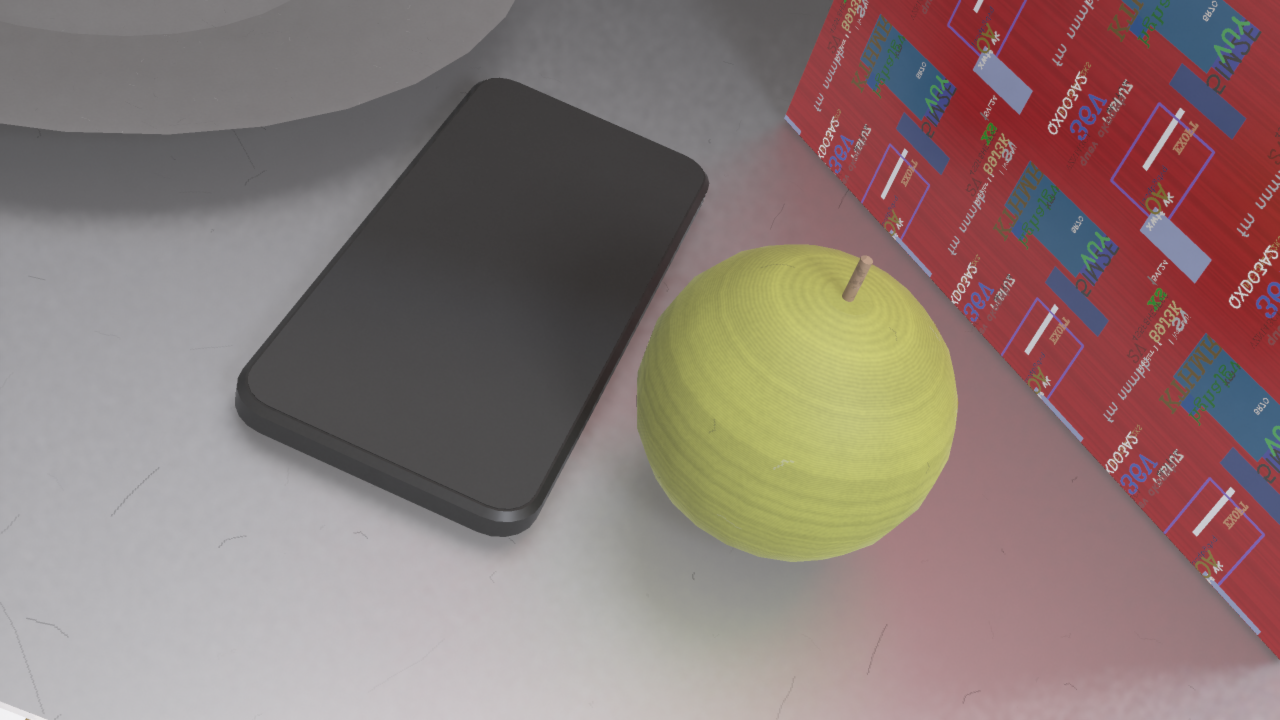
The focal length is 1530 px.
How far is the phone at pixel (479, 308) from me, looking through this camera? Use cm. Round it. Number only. 35
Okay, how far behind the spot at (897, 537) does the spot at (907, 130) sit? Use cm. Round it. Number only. 6
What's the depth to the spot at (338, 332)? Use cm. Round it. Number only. 33
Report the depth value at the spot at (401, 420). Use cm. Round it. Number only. 32
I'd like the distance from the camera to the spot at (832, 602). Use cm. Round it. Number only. 33
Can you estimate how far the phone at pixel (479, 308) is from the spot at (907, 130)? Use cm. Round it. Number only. 13
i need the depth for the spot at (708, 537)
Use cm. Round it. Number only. 33
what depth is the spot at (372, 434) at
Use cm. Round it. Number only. 31
